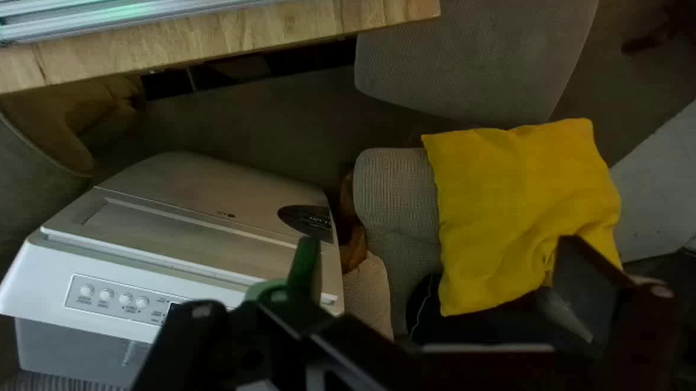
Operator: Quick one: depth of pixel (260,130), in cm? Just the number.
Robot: 135.7
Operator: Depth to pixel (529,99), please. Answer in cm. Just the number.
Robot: 105.2
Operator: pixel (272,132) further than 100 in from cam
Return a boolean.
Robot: false
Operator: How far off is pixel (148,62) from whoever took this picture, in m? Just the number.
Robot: 0.533
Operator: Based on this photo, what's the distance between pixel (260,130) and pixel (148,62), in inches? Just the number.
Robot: 32.5
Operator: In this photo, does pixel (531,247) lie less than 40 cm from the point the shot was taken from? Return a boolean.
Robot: false
